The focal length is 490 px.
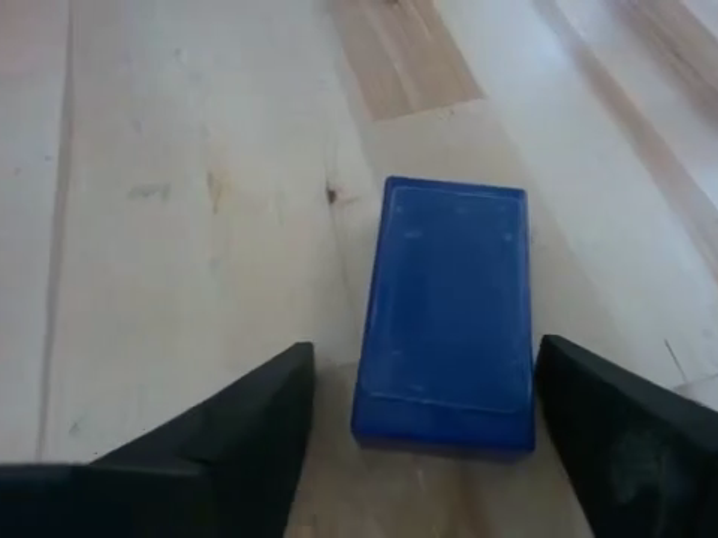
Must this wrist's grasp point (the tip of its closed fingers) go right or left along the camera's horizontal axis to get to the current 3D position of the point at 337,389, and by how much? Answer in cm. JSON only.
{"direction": "left", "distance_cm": 2.1}

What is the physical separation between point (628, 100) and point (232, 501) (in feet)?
0.480

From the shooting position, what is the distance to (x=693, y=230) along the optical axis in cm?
11.6

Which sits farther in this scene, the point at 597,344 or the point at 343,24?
the point at 343,24

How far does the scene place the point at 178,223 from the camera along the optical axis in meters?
0.128

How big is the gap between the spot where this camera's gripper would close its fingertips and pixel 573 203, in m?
0.056

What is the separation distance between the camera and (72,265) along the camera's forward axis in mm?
124

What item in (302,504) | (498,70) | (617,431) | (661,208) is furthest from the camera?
(498,70)

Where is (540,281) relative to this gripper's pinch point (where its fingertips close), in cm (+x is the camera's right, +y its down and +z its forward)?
(2.7, -1.7, 0.4)

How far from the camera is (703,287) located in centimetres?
10.9

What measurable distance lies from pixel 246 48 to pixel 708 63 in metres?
0.146

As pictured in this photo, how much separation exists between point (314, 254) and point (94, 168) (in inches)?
2.74

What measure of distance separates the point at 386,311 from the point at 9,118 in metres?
0.135

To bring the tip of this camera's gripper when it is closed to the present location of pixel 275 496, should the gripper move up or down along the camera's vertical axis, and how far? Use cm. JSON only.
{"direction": "down", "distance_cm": 1.7}

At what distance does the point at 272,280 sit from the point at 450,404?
5.4 centimetres

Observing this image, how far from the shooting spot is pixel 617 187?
0.407 ft

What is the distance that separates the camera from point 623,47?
0.491 feet

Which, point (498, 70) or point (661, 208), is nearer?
point (661, 208)

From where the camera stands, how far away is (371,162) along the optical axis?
133 mm

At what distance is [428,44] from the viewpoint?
155mm

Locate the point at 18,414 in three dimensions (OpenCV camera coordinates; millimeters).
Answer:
(-71, 30, 104)

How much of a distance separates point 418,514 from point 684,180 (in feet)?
0.357

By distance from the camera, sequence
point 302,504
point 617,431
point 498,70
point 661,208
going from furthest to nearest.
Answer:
point 498,70, point 661,208, point 302,504, point 617,431

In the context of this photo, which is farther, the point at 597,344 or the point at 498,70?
the point at 498,70

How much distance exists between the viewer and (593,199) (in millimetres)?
123

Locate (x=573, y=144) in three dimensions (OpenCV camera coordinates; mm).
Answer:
(60, -35, 132)

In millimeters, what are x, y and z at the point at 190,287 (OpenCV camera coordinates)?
(-40, 5, 119)
